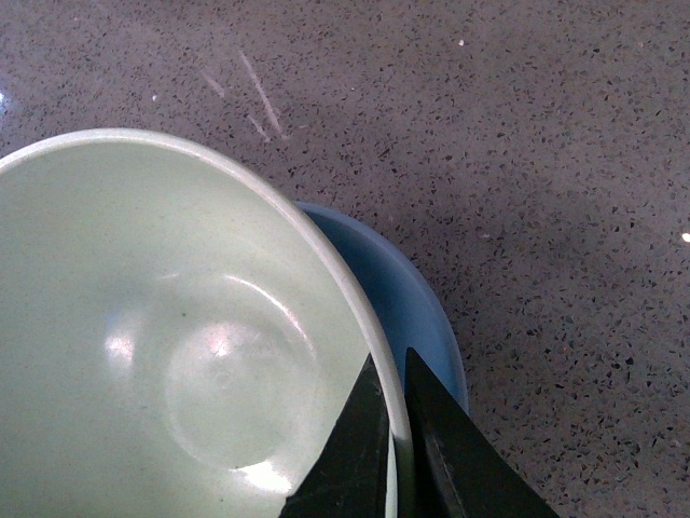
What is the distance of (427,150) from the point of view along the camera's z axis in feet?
0.67

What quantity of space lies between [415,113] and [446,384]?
13.9 centimetres

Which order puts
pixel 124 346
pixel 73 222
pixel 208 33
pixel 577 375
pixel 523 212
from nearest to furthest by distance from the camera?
pixel 73 222, pixel 124 346, pixel 577 375, pixel 523 212, pixel 208 33

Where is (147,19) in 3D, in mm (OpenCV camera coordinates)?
(-126, -155, 270)

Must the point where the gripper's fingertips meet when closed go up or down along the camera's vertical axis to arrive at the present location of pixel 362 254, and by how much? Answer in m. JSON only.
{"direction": "up", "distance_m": 0.026}

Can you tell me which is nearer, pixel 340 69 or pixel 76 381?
pixel 76 381

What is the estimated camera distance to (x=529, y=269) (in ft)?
0.58

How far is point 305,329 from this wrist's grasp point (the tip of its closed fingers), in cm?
3.5

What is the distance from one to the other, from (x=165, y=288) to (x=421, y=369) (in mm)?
89

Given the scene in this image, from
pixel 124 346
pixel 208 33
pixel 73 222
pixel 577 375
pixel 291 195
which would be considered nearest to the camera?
pixel 73 222

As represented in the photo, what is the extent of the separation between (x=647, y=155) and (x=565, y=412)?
0.368ft

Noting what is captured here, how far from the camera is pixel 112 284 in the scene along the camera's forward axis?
0.445ft

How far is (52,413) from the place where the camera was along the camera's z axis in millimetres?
134

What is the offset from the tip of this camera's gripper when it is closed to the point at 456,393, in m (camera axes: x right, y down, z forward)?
(0.023, 0.013, 0.018)

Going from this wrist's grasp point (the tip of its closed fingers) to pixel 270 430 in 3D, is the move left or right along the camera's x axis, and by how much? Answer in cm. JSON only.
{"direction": "left", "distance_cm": 3.1}

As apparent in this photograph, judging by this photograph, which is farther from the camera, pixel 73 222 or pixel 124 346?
pixel 124 346

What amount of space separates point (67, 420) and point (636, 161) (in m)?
0.23

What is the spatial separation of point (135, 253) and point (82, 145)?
0.156 feet

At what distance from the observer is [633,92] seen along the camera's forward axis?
7.36 inches

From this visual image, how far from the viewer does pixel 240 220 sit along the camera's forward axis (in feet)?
0.37

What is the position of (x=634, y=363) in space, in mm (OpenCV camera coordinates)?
(109, 37, 161)

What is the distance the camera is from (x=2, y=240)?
114 millimetres

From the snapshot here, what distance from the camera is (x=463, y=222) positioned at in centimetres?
19.0

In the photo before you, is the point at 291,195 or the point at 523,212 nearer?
the point at 523,212

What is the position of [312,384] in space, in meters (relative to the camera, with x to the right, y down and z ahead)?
(-0.010, 0.036, 0.130)

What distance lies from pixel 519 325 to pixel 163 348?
135 millimetres

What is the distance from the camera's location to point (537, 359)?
0.17 metres
